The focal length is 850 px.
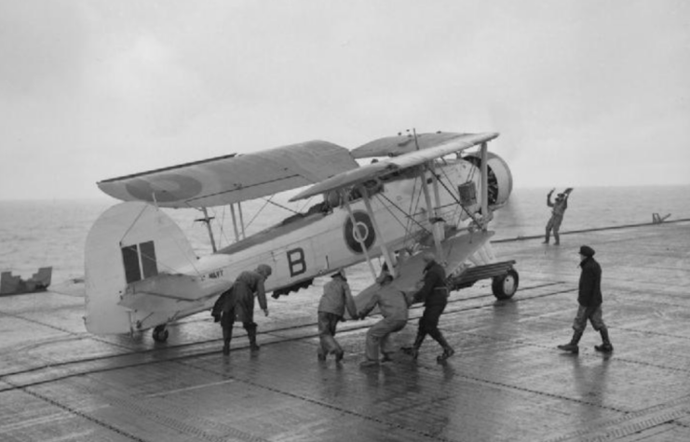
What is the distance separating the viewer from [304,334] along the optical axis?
47.7ft

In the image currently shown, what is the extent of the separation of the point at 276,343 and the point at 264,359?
4.03 feet

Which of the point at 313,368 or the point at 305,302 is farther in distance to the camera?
the point at 305,302

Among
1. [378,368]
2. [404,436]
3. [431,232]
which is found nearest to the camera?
[404,436]

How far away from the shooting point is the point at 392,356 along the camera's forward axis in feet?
40.0

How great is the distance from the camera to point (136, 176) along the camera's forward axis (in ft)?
50.0

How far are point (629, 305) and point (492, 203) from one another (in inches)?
137

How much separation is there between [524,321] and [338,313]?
166 inches

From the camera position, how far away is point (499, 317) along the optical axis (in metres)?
15.3

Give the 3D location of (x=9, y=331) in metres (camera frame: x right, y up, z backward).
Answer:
(-6.17, -2.04, -15.59)

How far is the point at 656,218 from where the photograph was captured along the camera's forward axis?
40188 millimetres

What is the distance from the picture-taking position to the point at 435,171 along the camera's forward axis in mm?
16391

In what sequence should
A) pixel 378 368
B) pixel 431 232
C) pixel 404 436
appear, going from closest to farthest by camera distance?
pixel 404 436 → pixel 378 368 → pixel 431 232

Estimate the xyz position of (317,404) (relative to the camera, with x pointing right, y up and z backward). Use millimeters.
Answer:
(-324, -2127, -9828)

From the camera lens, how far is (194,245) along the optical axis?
74.4m

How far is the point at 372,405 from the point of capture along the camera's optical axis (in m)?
9.69

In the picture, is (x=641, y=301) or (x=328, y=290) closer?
(x=328, y=290)

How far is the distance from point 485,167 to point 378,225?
2569 millimetres

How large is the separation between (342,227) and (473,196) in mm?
3327

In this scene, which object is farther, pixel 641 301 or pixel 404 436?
pixel 641 301

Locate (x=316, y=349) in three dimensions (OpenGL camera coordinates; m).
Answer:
(-0.45, -2.00, -13.21)

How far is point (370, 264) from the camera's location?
14.5 metres

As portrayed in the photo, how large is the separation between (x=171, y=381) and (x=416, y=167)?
6.72 m
